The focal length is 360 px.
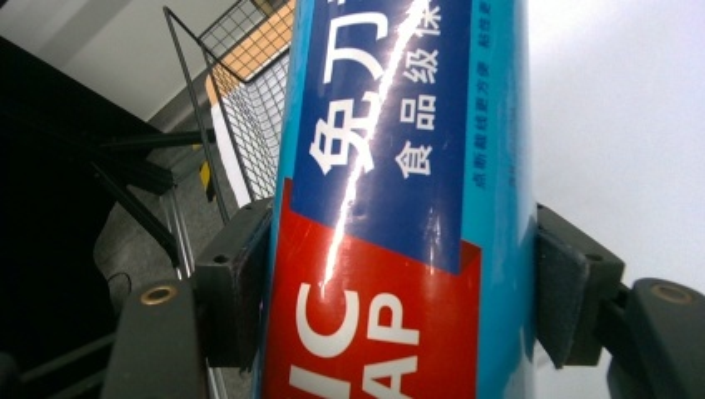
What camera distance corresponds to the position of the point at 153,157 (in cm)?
155.8

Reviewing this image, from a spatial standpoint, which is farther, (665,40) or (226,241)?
(665,40)

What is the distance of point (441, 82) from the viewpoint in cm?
6.6

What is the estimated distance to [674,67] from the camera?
0.778 feet

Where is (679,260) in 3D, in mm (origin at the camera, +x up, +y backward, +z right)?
(-35, -205, 188)

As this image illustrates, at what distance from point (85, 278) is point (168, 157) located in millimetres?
564

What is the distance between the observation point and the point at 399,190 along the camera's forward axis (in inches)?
2.52

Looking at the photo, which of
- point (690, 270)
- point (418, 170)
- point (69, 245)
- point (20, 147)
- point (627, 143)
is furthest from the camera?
point (69, 245)

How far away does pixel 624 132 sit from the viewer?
23.8 centimetres

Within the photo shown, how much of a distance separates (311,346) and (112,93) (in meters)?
1.633

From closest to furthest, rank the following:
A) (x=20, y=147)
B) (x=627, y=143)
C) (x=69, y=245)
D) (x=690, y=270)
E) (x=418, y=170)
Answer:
(x=418, y=170) → (x=690, y=270) → (x=627, y=143) → (x=20, y=147) → (x=69, y=245)

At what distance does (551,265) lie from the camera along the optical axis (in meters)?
0.077

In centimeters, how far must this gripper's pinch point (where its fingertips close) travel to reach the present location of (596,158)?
20.3

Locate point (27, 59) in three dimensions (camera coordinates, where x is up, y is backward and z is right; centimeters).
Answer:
(39.7, -101.5, -91.8)

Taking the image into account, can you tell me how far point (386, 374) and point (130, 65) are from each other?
1560 millimetres

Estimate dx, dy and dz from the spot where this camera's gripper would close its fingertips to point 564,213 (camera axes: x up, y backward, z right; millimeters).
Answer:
(-3, -125, 131)

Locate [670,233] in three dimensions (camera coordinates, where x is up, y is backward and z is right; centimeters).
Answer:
(-2.0, -21.0, 18.8)

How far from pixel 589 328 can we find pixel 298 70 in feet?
0.259

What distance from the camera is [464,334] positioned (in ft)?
0.202

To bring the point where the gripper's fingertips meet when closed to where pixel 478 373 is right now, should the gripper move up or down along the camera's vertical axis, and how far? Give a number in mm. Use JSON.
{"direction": "down", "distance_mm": 23}

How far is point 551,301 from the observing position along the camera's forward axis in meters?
0.077

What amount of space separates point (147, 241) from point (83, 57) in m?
0.700

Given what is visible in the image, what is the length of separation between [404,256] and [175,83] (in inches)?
62.26

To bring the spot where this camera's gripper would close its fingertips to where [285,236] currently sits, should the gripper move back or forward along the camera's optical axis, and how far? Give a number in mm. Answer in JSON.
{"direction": "back", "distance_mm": 41}

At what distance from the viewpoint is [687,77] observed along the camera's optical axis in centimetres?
23.2

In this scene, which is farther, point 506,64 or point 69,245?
point 69,245

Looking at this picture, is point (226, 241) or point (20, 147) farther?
point (20, 147)
